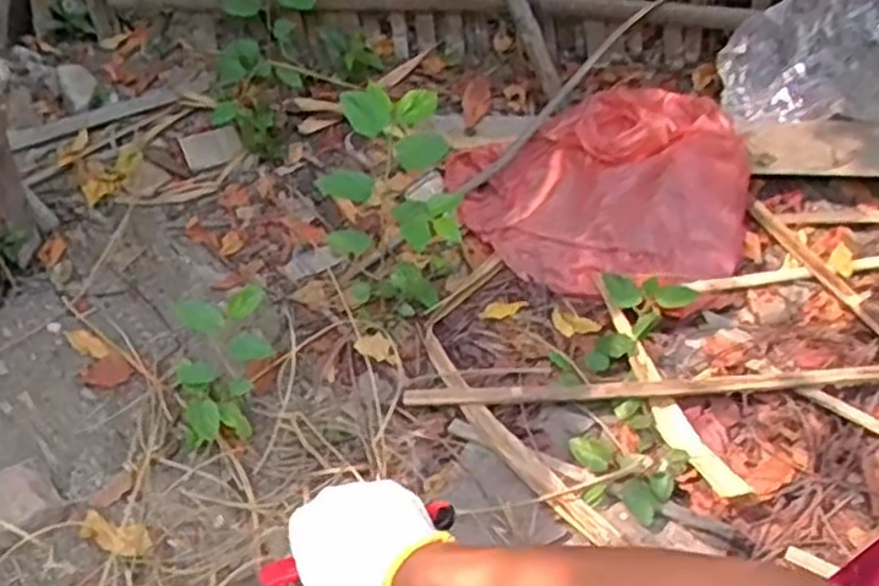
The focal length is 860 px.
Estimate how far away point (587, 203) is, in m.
1.10
